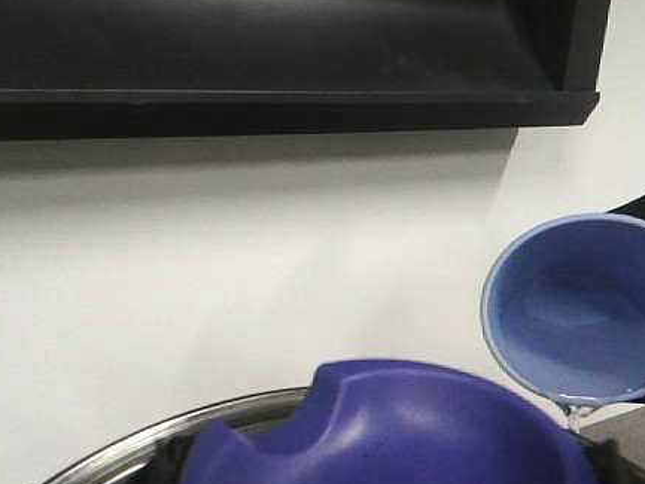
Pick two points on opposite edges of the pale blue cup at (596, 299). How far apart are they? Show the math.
True span: about 7.6 cm
Opposite edges: (596, 215), (596, 405)
Apparent span = 405 - 215 = 190 px
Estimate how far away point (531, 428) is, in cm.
11.0
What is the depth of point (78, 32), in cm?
34.3
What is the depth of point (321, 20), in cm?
42.1
